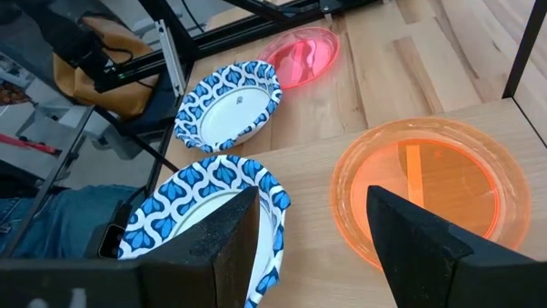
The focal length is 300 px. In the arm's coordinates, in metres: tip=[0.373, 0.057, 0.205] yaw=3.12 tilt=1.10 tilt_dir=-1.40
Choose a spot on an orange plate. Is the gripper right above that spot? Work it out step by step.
Orange plate: pixel (427, 192)
Where the gripper would land: (375, 300)
Gap right in the picture ≈ 0.061 m
Gap up in the picture ≈ 0.082 m
Picture right, in the arm's axes = (cos(yaw), sin(yaw)) = (cos(3.12), sin(3.12)) = (-1.000, 0.022)
Picture up, in the arm's axes = (-sin(yaw), cos(yaw)) = (-0.022, -1.000)
Move = gap right × picture right + gap up × picture up = 0.061 × (-1.000, 0.022) + 0.082 × (-0.022, -1.000) = (-0.063, -0.081) m
Target = tip + move = (0.373, 0.057) + (-0.063, -0.081) = (0.310, -0.024) m
Distance to move = √((-0.063)² + (-0.081)²) = 0.103 m
Lined up (within 0.02 m)? 0.103 ≥ 0.02, so no
